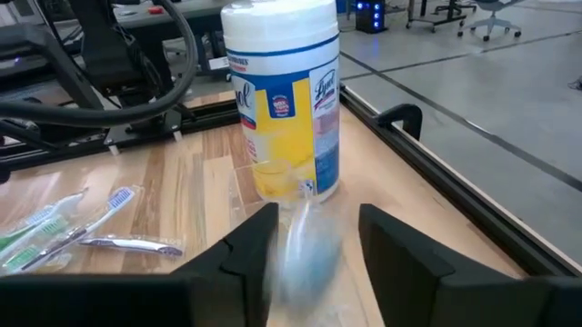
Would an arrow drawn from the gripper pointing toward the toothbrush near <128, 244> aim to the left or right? left
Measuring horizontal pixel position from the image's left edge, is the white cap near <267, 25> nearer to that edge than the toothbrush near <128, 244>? no
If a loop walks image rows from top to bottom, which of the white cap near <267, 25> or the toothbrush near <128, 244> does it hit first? the white cap
